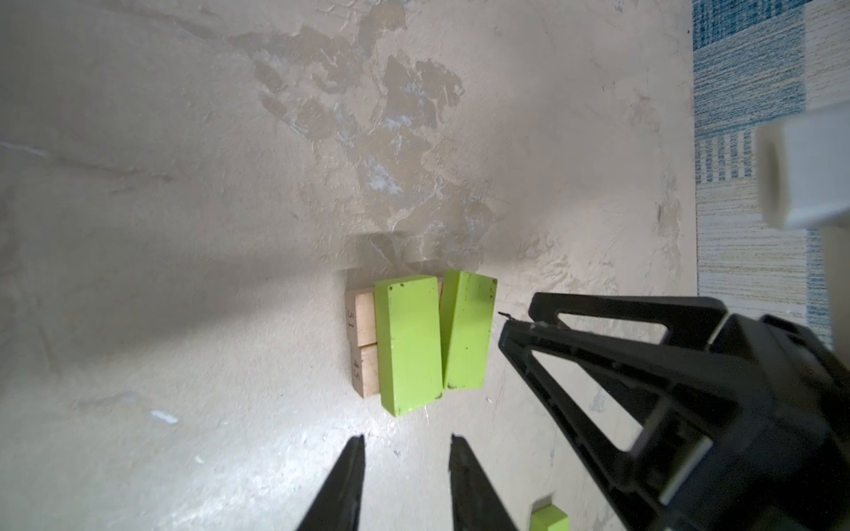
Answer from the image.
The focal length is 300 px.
Along the direction of approach, how far does the long lime-green block near (x=405, y=297) lie ahead of the tips?

5.9 cm

In the gripper's frame of reference, is the long lime-green block near (x=405, y=297) up or down from the jaws' axis, and how much?

0.7 cm up

